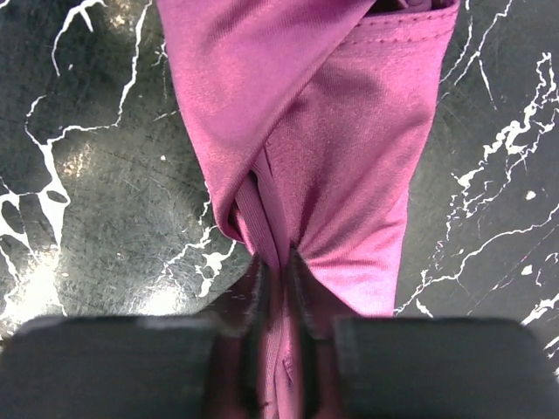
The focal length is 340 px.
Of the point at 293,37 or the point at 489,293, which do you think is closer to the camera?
the point at 293,37

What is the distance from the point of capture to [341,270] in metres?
0.151

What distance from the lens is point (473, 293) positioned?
186 millimetres

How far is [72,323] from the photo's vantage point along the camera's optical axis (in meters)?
0.034

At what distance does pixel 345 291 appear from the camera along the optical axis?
158 mm

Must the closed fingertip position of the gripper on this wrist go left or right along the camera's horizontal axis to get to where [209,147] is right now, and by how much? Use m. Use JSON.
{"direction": "left", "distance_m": 0.023}

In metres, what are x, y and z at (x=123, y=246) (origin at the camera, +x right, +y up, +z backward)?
(-0.067, -0.014, -0.143)

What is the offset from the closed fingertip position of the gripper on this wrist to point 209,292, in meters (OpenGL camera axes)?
(-0.033, -0.018, -0.012)

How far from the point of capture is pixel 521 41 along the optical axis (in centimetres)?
12.3

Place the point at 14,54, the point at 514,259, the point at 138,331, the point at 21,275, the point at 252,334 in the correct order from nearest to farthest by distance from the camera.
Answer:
the point at 138,331 → the point at 252,334 → the point at 14,54 → the point at 21,275 → the point at 514,259

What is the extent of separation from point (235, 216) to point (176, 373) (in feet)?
0.298

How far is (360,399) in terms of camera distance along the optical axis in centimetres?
3.6

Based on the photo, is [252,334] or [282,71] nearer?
[252,334]

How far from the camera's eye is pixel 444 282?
0.178 meters

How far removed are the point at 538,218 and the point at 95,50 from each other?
0.660 ft

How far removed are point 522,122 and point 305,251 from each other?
0.104 metres

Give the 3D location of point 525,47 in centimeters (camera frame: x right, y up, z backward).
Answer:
(8.9, 6.1, -12.5)

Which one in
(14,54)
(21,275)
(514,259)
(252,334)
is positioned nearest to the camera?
(252,334)

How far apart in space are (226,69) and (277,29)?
0.067ft

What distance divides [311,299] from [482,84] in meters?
0.107

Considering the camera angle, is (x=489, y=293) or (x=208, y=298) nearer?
(x=208, y=298)

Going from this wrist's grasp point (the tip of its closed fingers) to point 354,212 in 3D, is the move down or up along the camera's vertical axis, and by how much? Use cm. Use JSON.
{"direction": "up", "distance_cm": 2.0}

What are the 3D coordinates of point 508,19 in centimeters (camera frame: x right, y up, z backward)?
(8.0, 6.8, -11.9)

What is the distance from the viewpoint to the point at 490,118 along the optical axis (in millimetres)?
137

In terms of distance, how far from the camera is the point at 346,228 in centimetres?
14.0

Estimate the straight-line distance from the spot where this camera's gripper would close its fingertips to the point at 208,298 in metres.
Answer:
0.042

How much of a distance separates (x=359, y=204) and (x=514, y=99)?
0.244 feet
